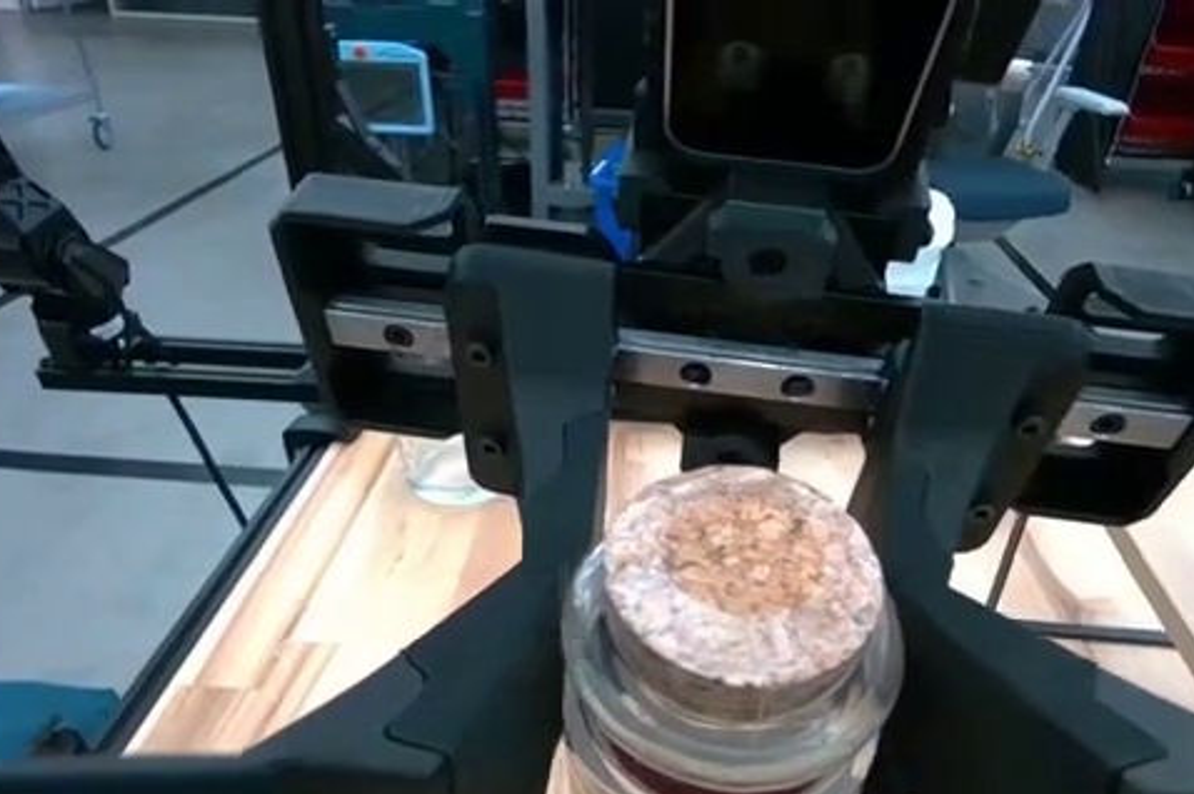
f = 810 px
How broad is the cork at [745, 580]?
29 millimetres.
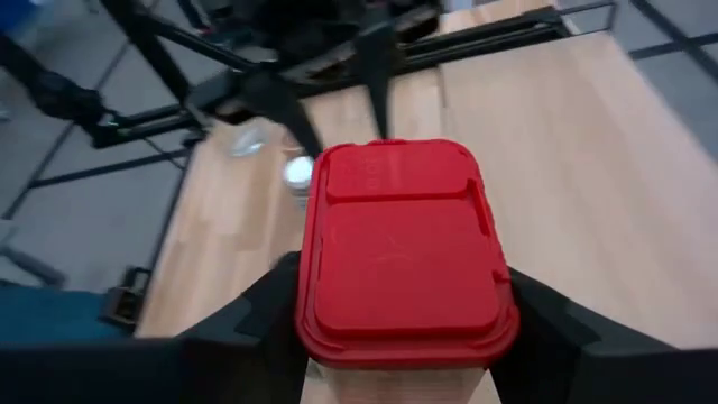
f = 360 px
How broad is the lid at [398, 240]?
46 millimetres.
